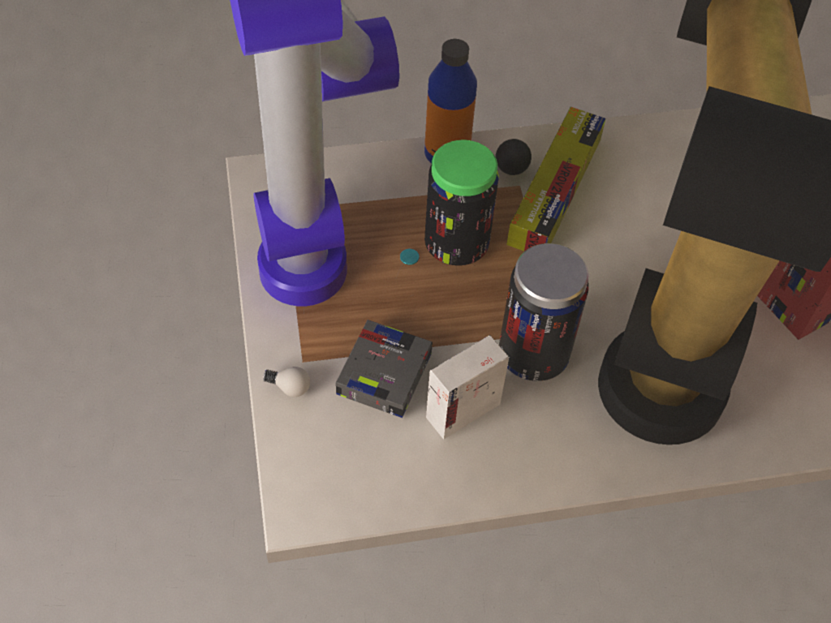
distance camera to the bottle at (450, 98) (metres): 1.25
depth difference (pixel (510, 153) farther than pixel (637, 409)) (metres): 0.18
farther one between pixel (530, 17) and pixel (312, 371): pixel (530, 17)
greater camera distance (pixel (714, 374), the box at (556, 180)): box at (556, 180)
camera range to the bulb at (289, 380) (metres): 1.14
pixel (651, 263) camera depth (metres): 1.27
